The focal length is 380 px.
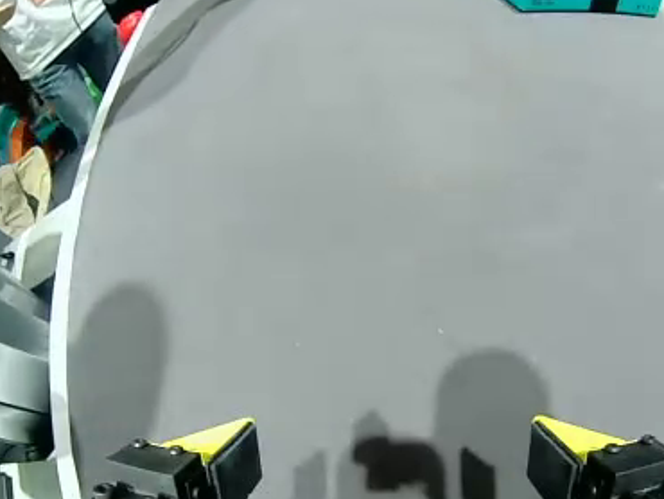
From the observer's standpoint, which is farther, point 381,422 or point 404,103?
point 404,103

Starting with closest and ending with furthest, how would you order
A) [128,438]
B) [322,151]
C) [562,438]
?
1. [562,438]
2. [128,438]
3. [322,151]

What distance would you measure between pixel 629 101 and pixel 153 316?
1.706 ft

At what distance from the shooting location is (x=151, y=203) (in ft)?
1.206

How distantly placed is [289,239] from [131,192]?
222 mm

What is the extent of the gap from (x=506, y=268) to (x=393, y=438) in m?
0.141

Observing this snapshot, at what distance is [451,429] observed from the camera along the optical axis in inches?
8.17

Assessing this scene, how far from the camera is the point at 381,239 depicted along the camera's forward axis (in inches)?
11.08

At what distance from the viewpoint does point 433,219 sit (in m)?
0.279

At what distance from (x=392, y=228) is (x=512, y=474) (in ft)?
0.635

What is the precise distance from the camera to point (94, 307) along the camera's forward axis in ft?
1.074

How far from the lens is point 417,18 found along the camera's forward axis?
0.428m

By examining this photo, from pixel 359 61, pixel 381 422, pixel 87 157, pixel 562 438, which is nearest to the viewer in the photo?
pixel 562 438

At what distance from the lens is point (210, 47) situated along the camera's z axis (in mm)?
508

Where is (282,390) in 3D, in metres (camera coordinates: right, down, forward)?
(-0.036, 0.095, 0.246)

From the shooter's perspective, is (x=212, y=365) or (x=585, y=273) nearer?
(x=585, y=273)

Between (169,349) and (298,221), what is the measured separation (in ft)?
0.486

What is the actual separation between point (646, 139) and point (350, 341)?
34.6cm

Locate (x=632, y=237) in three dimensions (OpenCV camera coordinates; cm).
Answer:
(23.4, -1.6, 23.2)

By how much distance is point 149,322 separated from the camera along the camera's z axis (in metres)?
0.300

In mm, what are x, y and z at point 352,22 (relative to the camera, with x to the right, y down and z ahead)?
(15, -308, 450)

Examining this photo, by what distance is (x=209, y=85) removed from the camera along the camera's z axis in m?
0.449

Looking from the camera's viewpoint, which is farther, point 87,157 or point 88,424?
point 87,157
